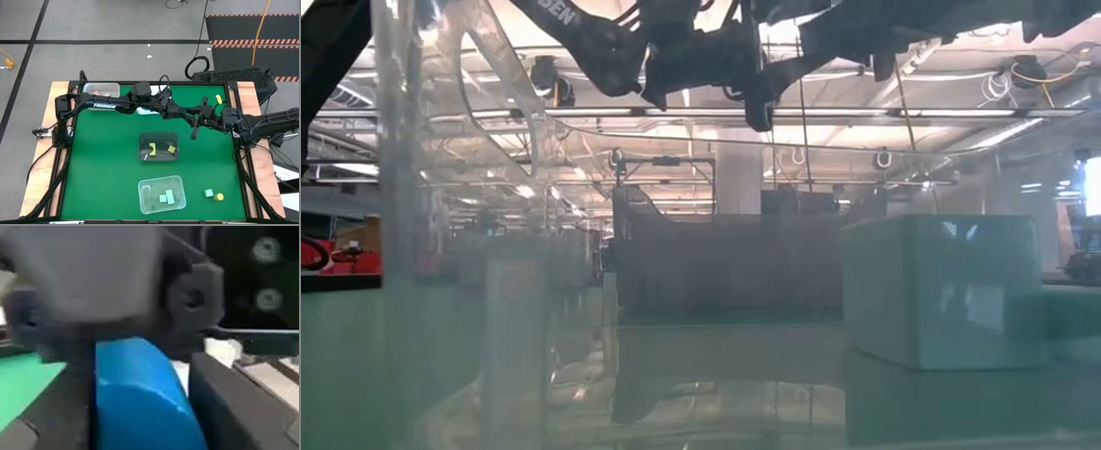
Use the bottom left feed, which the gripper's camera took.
Depth estimate for the blue block @ [133, 414], please. (Unit: cm) Round it. 9 centimeters
What is the depth value of pixel [291, 252], in cm? Round it. 18 centimeters
Using depth, how far is pixel [291, 252] from the blue block @ [133, 414], in cm? Round it. 11 centimeters
Depth of pixel [256, 414] from the viewer, in cm? Round it. 8 centimeters
From this vantage point, how far off is pixel [129, 347], in cm? Round it. 11 centimeters
Between pixel [256, 414] and pixel [241, 289], what's the distance, in cm? Round it. 11 centimeters
Estimate the distance between the camera and pixel [7, 374]. (Unit: cm) Round it. 61 centimeters
